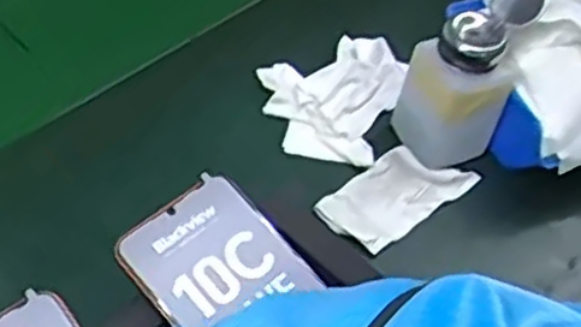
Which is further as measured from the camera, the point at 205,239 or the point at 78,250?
the point at 78,250

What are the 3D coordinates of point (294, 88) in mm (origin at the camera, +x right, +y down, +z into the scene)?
(2, -52, 604)

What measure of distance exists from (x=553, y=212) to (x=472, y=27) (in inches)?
5.81

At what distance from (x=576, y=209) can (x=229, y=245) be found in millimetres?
265

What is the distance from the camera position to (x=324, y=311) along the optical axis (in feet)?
1.22

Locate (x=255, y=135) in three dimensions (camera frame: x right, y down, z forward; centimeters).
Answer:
(-2.4, -1.9, 58.5)

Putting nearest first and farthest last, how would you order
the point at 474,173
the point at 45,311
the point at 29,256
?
the point at 45,311 < the point at 29,256 < the point at 474,173

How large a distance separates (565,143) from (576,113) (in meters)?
0.02

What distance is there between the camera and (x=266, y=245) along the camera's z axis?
0.46m

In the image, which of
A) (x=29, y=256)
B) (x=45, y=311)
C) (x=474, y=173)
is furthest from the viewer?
(x=474, y=173)

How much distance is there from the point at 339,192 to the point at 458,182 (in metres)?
0.08

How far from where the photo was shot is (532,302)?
371 mm

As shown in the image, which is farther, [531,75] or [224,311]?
[531,75]

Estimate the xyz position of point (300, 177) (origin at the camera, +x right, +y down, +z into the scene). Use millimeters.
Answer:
(6, 9, 575)

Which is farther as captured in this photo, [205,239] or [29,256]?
[29,256]

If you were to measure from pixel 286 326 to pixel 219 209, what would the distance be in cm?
12.0

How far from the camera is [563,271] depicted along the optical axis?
21.63 inches

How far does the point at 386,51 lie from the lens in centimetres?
61.9

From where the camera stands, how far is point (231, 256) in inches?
17.67

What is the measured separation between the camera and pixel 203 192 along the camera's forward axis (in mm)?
462

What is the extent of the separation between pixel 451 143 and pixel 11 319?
0.32m

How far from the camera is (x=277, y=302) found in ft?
1.23

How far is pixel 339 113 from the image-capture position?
0.60 meters
